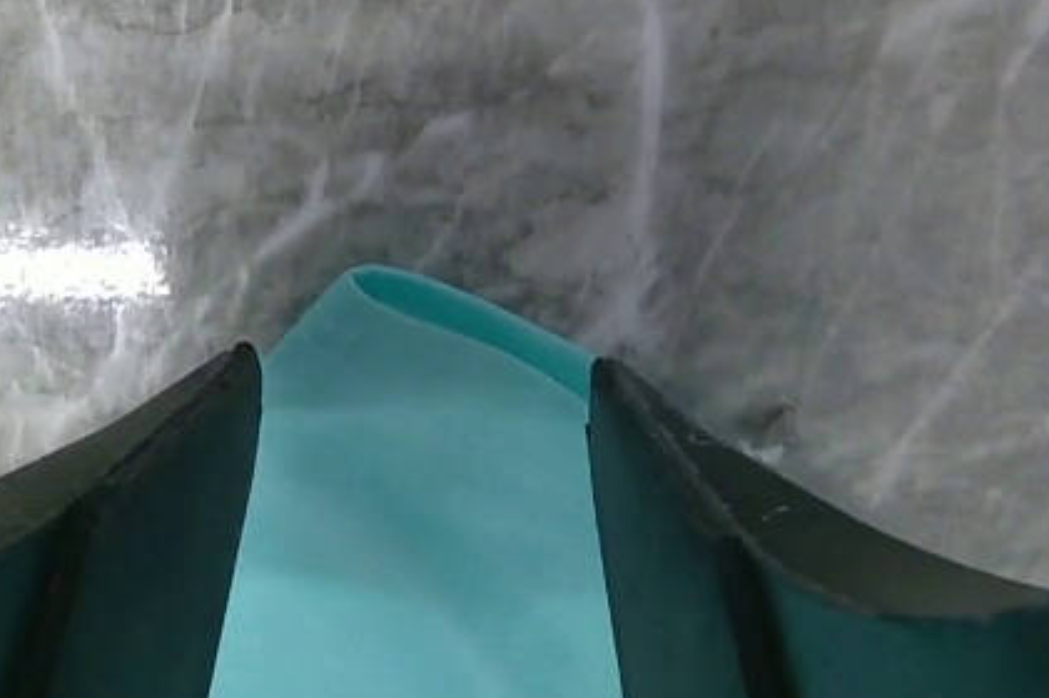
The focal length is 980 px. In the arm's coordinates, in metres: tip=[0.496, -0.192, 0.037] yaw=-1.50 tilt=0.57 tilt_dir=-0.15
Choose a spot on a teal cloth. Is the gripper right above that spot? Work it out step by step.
Teal cloth: pixel (417, 696)
Going straight down, the gripper lands at: (411, 329)
Gap right in the picture ≈ 0.001 m
Gap up in the picture ≈ -0.082 m
Picture right, in the arm's axes = (cos(yaw), sin(yaw)) = (cos(-1.50), sin(-1.50)) = (0.071, -0.997)
Picture up, in the arm's axes = (-sin(yaw), cos(yaw)) = (0.997, 0.071)
Move = gap right × picture right + gap up × picture up = 0.001 × (0.071, -0.997) + (-0.082) × (0.997, 0.071) = (-0.082, -0.007) m
Target = tip + move = (0.496, -0.192) + (-0.082, -0.007) = (0.414, -0.199) m
Distance to move = √((-0.082)² + (-0.007)²) = 0.082 m
Lined up (within 0.02 m)? 0.082 ≥ 0.02, so no
